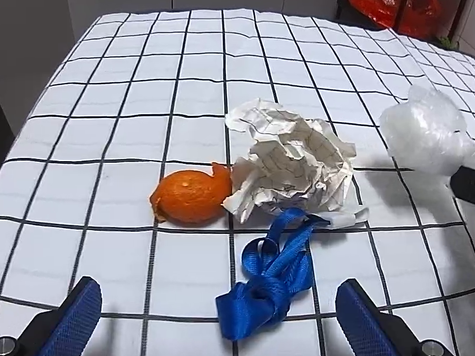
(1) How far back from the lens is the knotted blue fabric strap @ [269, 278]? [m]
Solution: Approximately 0.129 m.
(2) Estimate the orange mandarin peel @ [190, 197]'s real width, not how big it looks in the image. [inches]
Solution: Approximately 1.1 in.
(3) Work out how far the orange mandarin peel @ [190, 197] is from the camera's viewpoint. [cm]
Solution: Approximately 15.3 cm.
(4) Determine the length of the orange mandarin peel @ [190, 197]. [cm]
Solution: Approximately 4.1 cm.
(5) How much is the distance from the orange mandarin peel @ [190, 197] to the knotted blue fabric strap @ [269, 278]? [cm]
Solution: Approximately 5.4 cm.
